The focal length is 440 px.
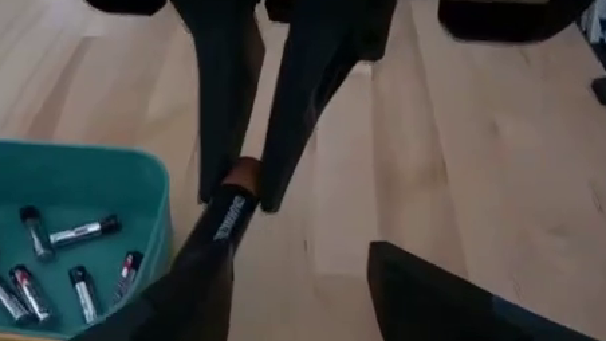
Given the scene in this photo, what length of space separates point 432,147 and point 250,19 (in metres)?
0.215

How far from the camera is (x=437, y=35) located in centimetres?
41.7

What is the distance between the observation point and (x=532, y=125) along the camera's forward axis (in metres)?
0.347

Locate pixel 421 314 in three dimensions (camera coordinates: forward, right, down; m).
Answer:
(0.080, 0.021, 0.026)

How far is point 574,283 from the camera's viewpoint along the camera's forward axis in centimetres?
26.4

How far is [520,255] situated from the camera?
0.274 metres

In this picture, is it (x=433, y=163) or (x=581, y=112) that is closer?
(x=433, y=163)

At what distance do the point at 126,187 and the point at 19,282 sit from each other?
8.2 centimetres

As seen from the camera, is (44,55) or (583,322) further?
(44,55)

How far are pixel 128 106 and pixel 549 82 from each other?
347mm

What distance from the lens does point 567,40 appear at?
41.6 cm

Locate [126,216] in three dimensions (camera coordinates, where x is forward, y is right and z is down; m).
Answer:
(0.277, -0.117, 0.031)

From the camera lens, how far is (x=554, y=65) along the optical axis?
395 mm

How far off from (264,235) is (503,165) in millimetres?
176

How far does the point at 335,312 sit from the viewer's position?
0.246 metres

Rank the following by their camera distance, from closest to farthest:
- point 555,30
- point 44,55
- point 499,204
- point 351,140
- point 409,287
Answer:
point 409,287, point 555,30, point 499,204, point 351,140, point 44,55

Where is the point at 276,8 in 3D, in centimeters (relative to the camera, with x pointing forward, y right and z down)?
(16.7, -1.0, -6.1)

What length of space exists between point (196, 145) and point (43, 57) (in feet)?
0.646

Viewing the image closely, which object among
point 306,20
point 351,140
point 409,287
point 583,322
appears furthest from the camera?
point 351,140

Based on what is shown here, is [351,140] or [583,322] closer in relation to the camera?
[583,322]

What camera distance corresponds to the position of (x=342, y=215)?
28.8 centimetres

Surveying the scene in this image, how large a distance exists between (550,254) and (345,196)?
0.127m

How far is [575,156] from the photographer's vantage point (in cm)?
32.8
